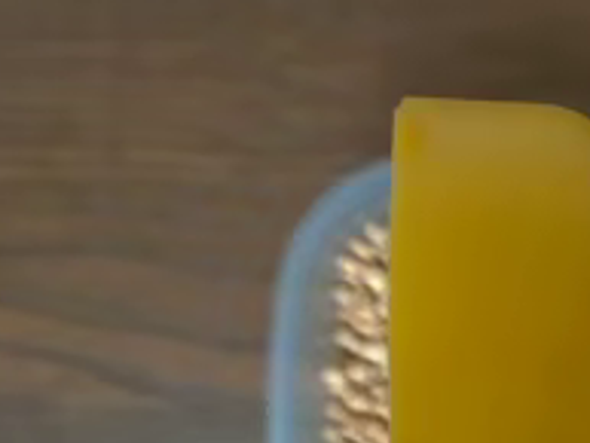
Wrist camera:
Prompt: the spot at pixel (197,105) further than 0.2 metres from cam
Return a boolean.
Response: true

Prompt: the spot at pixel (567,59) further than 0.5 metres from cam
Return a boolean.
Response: false

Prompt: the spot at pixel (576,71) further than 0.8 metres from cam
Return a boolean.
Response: false

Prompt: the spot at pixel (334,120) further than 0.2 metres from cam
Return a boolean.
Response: true

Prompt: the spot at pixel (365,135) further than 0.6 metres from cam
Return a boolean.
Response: false

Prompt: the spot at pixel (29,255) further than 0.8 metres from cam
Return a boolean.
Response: false

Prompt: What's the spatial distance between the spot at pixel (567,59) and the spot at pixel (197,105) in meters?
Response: 0.125 metres

